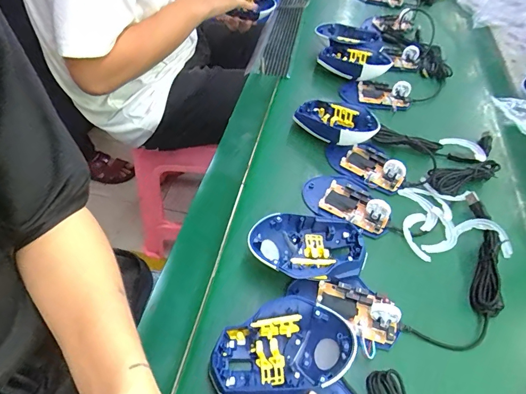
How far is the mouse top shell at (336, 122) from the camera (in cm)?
50.6
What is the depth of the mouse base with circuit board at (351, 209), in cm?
43.6
